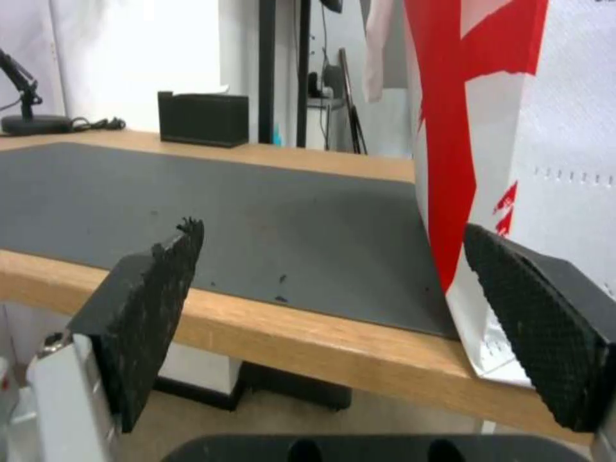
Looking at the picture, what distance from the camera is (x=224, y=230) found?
0.367 m

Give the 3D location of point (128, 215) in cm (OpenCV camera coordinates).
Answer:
(-22.7, -1.4, 38.7)

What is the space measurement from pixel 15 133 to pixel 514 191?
1062 millimetres

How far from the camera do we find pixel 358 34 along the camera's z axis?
275.9cm

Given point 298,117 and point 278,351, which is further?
point 298,117

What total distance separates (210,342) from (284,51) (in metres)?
1.285

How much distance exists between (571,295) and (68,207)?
497 mm

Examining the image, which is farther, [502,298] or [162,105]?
[162,105]

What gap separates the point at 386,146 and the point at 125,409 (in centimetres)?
302.8

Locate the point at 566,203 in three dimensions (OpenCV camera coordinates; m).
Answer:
(0.147, -0.012, 0.179)

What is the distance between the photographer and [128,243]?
331 mm

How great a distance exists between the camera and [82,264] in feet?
0.971

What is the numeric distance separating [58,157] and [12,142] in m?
0.226

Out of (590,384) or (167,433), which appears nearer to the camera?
(590,384)

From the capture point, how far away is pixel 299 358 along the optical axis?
23.9 centimetres

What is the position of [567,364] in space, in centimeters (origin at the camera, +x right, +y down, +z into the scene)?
(6.5, 2.5, 7.8)

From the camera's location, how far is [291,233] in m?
0.370

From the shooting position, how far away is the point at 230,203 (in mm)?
444

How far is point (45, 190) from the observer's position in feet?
1.466

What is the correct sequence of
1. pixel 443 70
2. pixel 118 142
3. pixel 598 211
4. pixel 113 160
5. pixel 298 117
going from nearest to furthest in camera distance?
pixel 598 211
pixel 443 70
pixel 113 160
pixel 118 142
pixel 298 117

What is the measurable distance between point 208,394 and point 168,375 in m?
0.183

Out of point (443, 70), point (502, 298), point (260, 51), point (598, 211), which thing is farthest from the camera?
point (260, 51)

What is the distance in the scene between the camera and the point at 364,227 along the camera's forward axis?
1.315 ft
